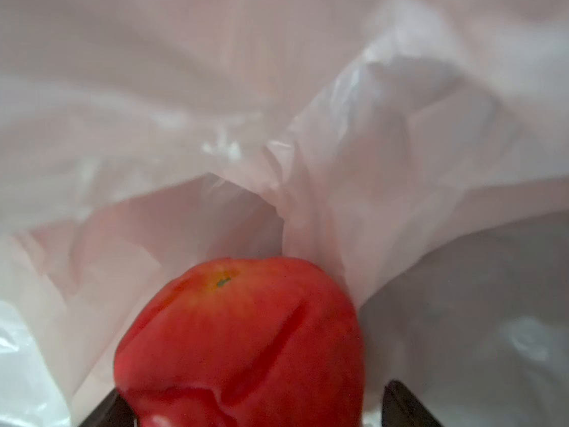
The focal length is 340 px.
* **measured depth of the spot at pixel (224, 383):** 7.8 cm
* **Euclidean the spot at pixel (495, 240)–the spot at pixel (247, 371):** 7.6 cm
* **camera depth of the spot at pixel (495, 240):** 10.1 cm
* **the spot at pixel (259, 274) ↔ the spot at pixel (498, 321) distance:** 6.9 cm
* **the spot at pixel (259, 274) distance from viewpoint:** 9.3 cm
* **viewer distance to the spot at pixel (567, 356):** 9.7 cm
